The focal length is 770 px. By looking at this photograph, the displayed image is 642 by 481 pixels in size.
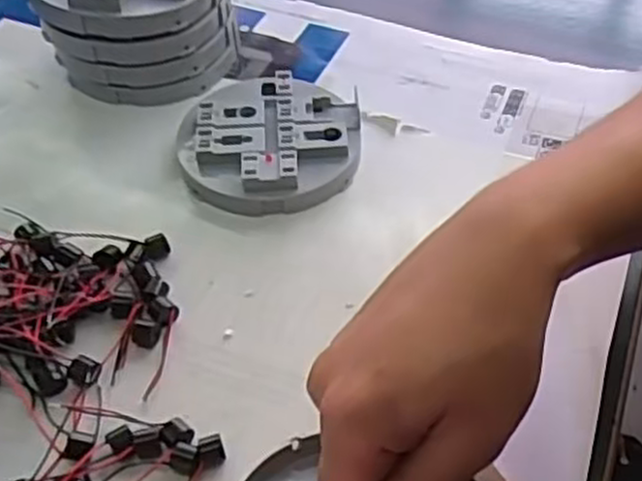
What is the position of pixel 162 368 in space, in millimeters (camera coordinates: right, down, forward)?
(-70, 59, 369)

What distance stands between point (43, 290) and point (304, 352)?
0.126 metres

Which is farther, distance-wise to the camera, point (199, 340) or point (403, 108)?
point (403, 108)

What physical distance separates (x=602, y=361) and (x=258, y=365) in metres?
0.162

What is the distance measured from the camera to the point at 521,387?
0.826ft

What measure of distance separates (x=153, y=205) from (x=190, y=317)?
0.081m

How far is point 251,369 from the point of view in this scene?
0.365 metres

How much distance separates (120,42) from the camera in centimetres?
46.5

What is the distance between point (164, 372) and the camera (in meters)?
0.367

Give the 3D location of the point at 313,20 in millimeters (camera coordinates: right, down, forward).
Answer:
(-3, -156, 550)

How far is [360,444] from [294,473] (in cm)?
6.8

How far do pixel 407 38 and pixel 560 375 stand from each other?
28.5 centimetres

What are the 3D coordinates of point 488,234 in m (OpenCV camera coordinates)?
(0.059, -0.002, 0.261)

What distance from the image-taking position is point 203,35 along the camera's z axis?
48.8cm

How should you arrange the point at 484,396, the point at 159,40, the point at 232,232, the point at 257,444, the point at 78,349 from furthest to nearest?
the point at 159,40 → the point at 232,232 → the point at 78,349 → the point at 257,444 → the point at 484,396

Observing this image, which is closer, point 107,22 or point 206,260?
point 206,260

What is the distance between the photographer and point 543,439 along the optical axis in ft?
1.065

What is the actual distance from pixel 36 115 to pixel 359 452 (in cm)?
33.8

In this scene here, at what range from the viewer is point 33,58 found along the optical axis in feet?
1.727

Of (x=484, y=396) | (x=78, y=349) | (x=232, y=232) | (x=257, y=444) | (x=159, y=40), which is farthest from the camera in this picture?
(x=159, y=40)

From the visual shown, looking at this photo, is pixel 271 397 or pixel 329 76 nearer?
pixel 271 397

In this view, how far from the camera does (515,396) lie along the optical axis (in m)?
0.251

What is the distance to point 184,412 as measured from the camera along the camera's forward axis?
1.148ft
